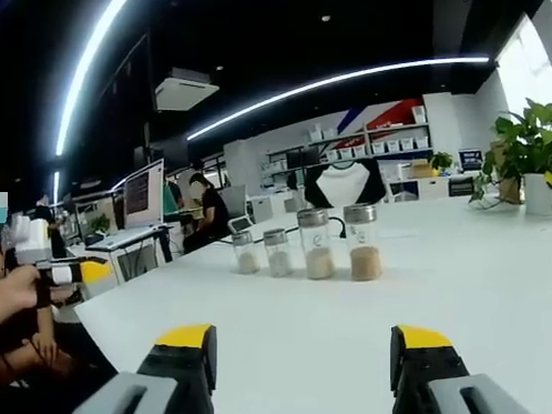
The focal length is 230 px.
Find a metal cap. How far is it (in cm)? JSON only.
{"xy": [361, 213], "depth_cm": 34.9}
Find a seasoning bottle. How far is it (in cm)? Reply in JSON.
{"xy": [312, 219], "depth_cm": 38.9}
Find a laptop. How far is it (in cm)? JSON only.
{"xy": [142, 185], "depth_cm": 78.1}
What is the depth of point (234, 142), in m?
5.558
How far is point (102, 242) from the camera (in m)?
0.625
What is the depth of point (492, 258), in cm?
32.0
